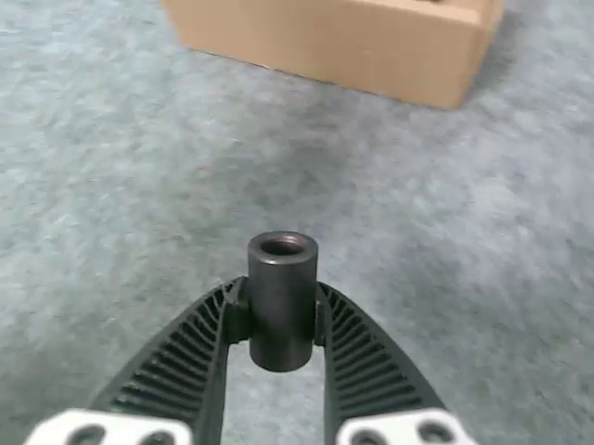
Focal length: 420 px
| the sleeve real width (cm) | 2 |
| the sleeve end-to-end length (cm) | 4 |
